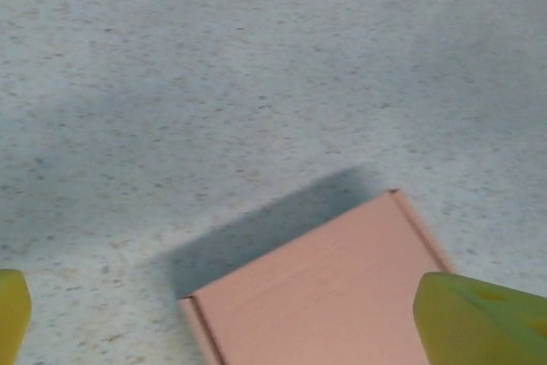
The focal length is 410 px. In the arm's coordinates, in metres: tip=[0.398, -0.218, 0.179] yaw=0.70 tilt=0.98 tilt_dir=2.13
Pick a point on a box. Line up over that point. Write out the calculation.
Box: at (329, 301)
Spot straight below the gripper: (161, 332)
Offset right in the picture ≈ 0.087 m
Offset up in the picture ≈ 0.015 m
Picture right, in the arm's axes = (cos(yaw), sin(yaw)) = (cos(0.70), sin(0.70)) = (0.765, 0.644)
Picture up, in the arm's axes = (-sin(yaw), cos(yaw)) = (-0.644, 0.765)
Move = offset right · picture right + offset up · picture up = 0.087 · (0.765, 0.644) + 0.015 · (-0.644, 0.765) = (0.057, 0.068) m
Goal = tip + move = (0.398, -0.218) + (0.057, 0.068) = (0.455, -0.150) m
Distance to move = √(0.057² + 0.068²) = 0.089 m
Lined up before the move (within 0.02 m)? 0.089 ≥ 0.02, so no
